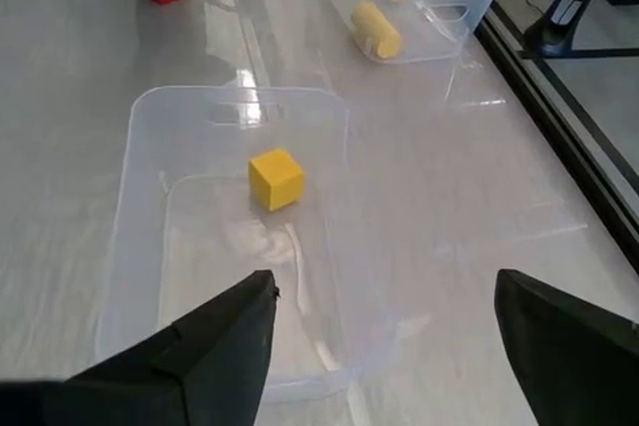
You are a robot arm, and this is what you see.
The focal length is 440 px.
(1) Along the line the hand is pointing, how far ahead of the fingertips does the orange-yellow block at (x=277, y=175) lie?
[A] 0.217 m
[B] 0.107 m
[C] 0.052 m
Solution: A
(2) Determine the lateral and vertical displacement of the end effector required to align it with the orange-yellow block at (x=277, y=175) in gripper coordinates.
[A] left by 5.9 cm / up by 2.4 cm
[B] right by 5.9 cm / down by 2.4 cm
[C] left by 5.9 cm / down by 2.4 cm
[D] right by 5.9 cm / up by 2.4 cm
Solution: C
